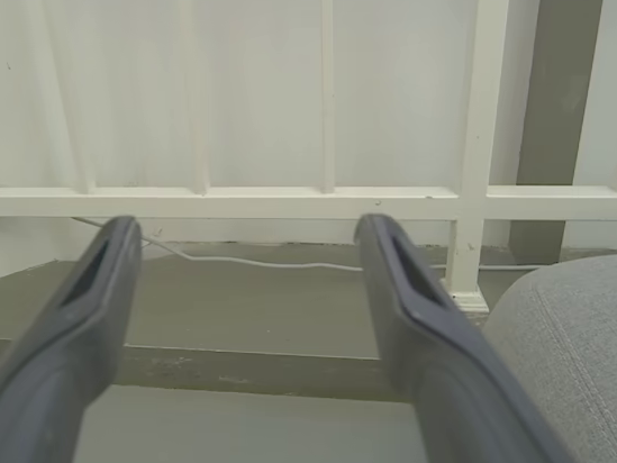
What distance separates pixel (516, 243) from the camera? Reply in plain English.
In camera coordinates, pixel (516, 243) has a depth of 40.4 in.
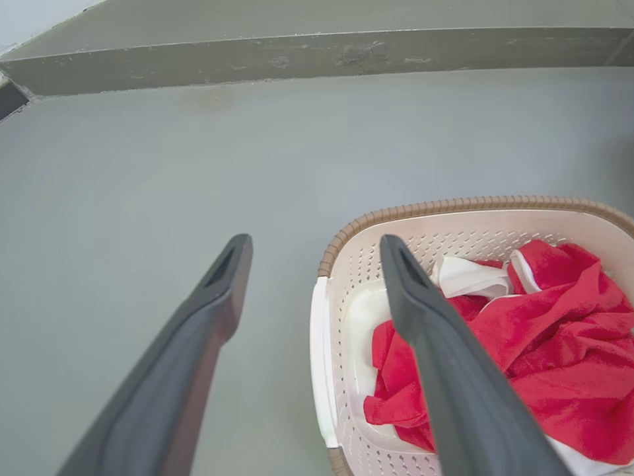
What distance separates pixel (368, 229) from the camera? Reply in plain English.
In camera coordinates, pixel (368, 229) has a depth of 10.6 in.
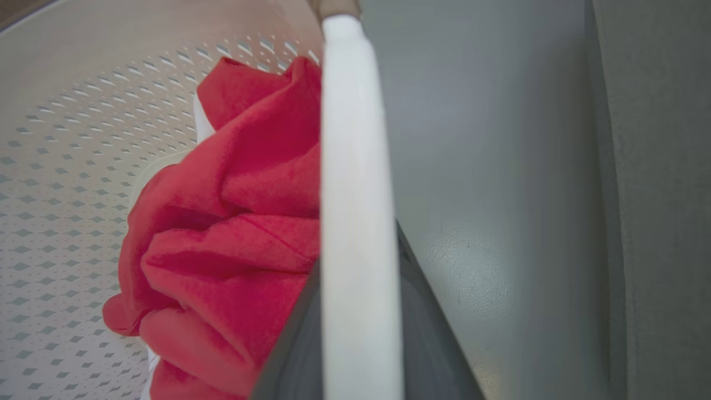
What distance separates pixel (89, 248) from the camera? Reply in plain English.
In camera coordinates, pixel (89, 248) has a depth of 8.7 in.
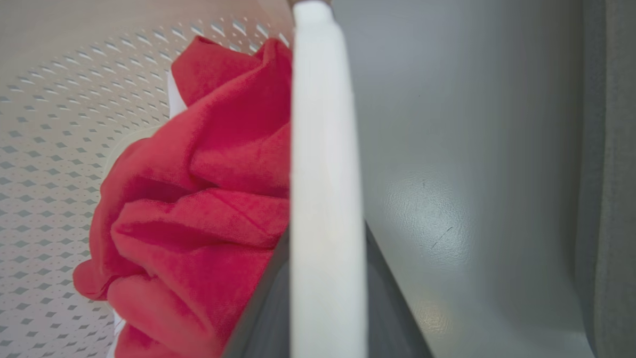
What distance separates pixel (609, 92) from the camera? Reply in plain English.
In camera coordinates, pixel (609, 92) has a depth of 6.8 in.
